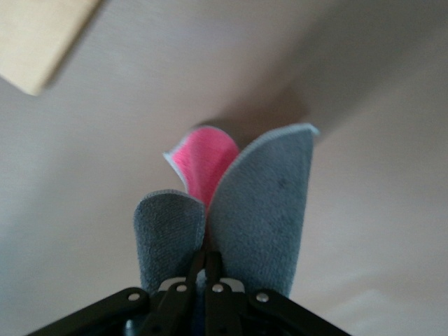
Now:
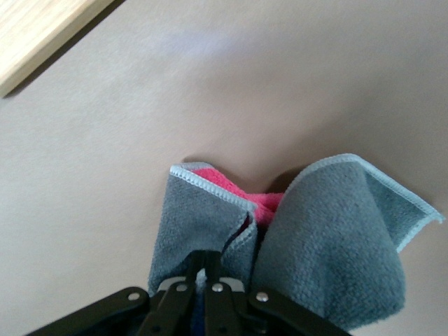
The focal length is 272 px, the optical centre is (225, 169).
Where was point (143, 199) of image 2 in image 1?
[149, 138]
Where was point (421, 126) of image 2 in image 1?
[323, 53]
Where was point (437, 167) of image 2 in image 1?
[341, 79]
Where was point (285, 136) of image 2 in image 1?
[231, 78]
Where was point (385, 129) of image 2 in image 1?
[299, 60]
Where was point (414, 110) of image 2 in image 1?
[316, 43]
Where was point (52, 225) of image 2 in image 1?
[96, 166]
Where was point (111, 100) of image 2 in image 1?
[111, 77]
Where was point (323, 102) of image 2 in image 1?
[251, 50]
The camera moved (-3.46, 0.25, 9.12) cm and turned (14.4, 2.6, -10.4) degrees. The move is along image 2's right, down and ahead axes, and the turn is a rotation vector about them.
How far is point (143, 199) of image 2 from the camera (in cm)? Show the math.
Match in image 1: (149, 138)
Lens distortion: small
Corrected for the turn = (149, 138) rotated by (-14.4, -2.6, 10.4) degrees = (137, 192)
Parallax in y = 192 - 199 = -7 px, too small to triangulate
Depth by eye ≈ 18.5 cm
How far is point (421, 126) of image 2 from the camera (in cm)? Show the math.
Match in image 1: (323, 53)
Lens distortion: small
Corrected for the turn = (323, 53) rotated by (-14.4, -2.6, 10.4) degrees = (316, 145)
Parallax in x = 316 - 421 = -105 px
Pixels from centre = 316 - 225 = 91 px
Depth = (focal length * move right - pixels from centre * move ahead) / parallax = (272 * (-3.46) - 91 * 9.12) / (-105) = (-941.12 - 829.92) / (-105) = -1771.04 / (-105) = 16.9 cm
